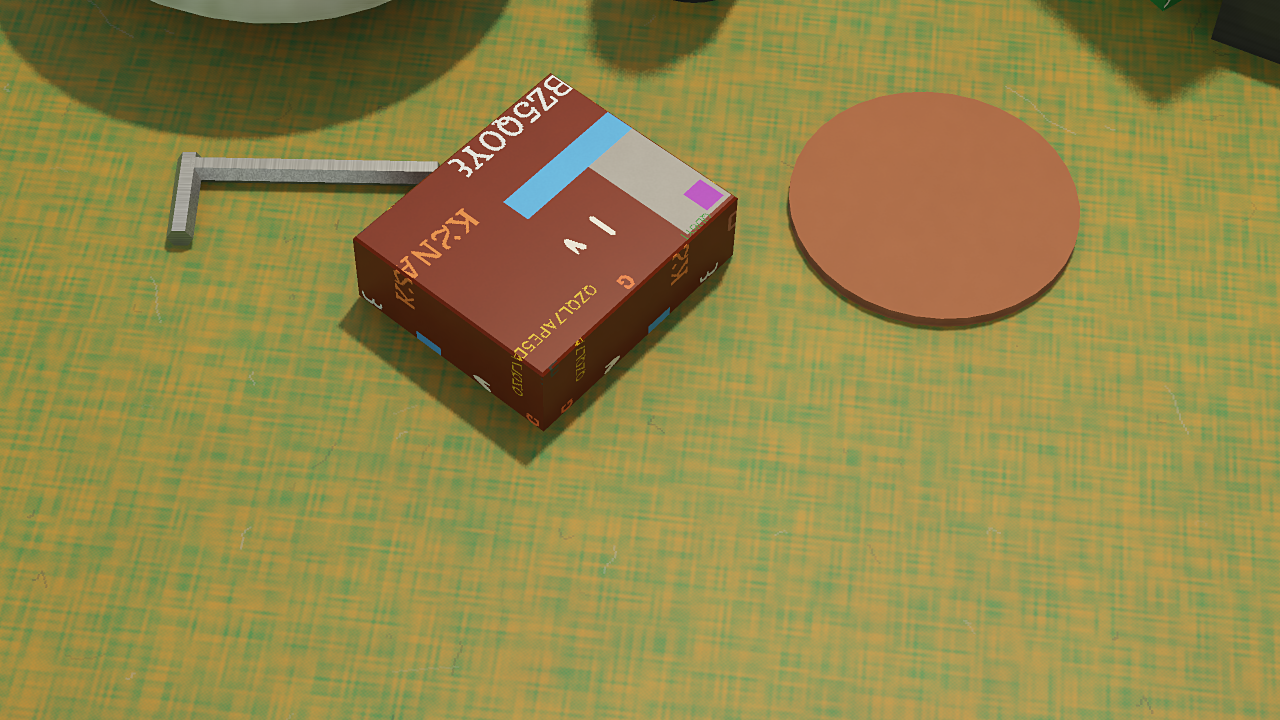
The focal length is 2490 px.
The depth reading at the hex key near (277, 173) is 769 millimetres.
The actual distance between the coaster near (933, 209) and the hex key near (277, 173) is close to 203 millimetres.
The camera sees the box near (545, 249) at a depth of 725 millimetres.
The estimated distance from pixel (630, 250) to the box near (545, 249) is 25 millimetres.
